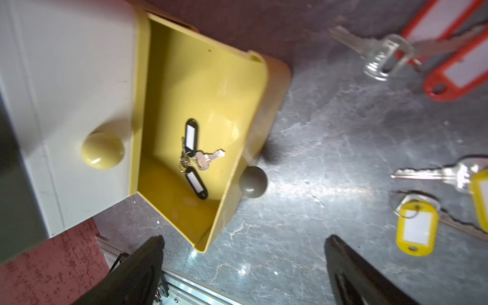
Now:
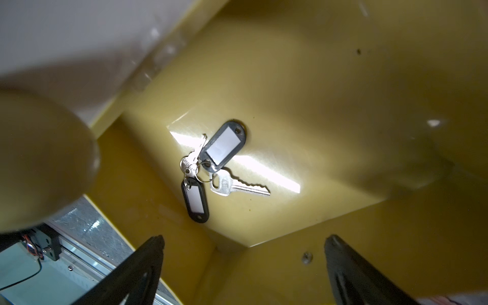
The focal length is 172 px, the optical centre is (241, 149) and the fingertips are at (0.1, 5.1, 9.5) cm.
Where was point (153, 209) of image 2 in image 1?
[182, 203]
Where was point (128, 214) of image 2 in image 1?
[174, 215]
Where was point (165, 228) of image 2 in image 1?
[191, 215]
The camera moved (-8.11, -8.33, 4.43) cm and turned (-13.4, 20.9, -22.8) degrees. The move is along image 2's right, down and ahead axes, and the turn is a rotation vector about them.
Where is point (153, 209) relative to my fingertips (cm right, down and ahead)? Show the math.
Match in image 1: (182, 203)
Lens distortion: small
With the camera's turn undone = (182, 203) rotated by (13.4, -20.9, 22.8) degrees = (90, 123)
Parallax in y = 123 - 209 = -86 px
Pixels from centre = 123 - 149 = -26 px
Depth = (focal length * move down - pixels from centre * move ahead) / parallax = (172 * (-8.33) - (-26) * 4.43) / (-86) = (-1432.76 - (-115.18)) / (-86) = -1317.58 / (-86) = 15.3 cm
Right of the camera ≈ -7.8 cm
Down from the camera ≈ 5.0 cm
From the fingertips = (right, down, depth) - fingertips = (-7.8, 5.0, 15.3) - (0.1, 5.1, 9.5) = (-7.9, -0.1, 5.8) cm
Between the fingers? no
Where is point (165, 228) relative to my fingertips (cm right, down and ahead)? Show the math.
Match in image 1: (191, 215)
Lens distortion: small
With the camera's turn undone = (191, 215) rotated by (13.4, -20.9, 22.8) degrees = (98, 140)
Parallax in y = 140 - 228 = -88 px
Pixels from centre = 140 - 149 = -9 px
Depth = (focal length * move down - pixels from centre * move ahead) / parallax = (172 * (-8.33) - (-9) * 4.43) / (-88) = (-1432.76 - (-39.87)) / (-88) = -1392.89 / (-88) = 15.8 cm
Right of the camera ≈ -7.0 cm
Down from the camera ≈ 6.9 cm
From the fingertips = (right, down, depth) - fingertips = (-7.0, 6.9, 15.8) - (0.1, 5.1, 9.5) = (-7.1, 1.8, 6.3) cm
Between the fingers? no
